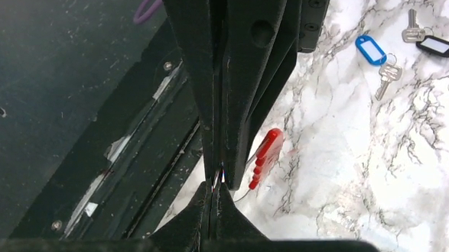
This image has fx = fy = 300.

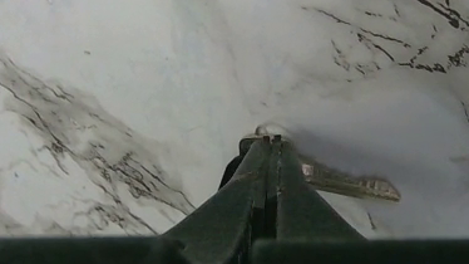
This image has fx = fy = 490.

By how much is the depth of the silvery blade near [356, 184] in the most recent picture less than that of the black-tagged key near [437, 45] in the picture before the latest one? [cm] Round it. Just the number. 20
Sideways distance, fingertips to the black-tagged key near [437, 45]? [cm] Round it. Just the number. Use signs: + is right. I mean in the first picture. +26
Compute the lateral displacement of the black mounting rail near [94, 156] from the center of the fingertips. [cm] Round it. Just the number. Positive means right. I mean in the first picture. -16
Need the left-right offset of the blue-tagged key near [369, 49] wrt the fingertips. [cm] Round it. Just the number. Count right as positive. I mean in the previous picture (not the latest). +19
